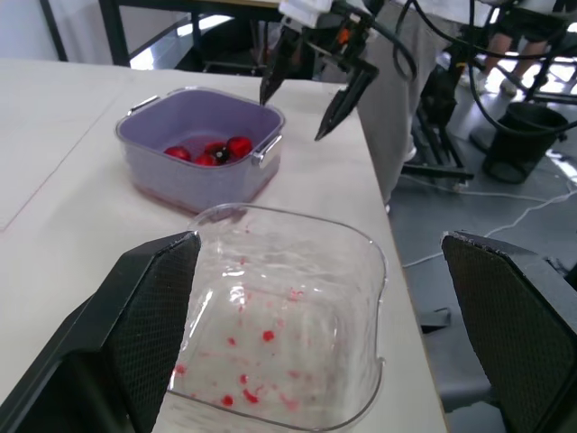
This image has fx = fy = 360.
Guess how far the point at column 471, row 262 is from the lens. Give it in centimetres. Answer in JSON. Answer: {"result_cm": 8.5}
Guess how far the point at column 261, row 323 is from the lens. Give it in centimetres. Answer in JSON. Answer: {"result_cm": 27.3}
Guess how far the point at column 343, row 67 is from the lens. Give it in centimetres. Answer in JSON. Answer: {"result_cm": 36.5}
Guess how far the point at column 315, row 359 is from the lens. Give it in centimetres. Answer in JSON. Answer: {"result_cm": 25.4}
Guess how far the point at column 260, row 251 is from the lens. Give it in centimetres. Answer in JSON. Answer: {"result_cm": 32.3}
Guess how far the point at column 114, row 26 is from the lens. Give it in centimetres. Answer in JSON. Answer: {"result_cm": 112.7}
